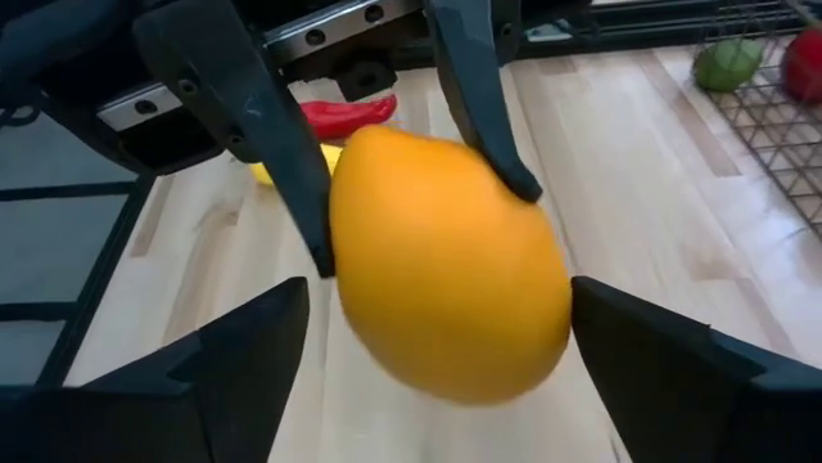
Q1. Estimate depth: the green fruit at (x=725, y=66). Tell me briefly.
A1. The green fruit at (x=725, y=66) sits about 39.9 cm away.

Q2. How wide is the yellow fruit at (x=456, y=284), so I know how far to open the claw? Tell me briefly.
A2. 4.9 cm or so.

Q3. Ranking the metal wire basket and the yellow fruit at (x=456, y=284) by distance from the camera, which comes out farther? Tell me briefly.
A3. The metal wire basket is further.

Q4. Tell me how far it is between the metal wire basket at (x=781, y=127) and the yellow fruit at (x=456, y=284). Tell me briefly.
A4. My estimate is 46.0 cm.

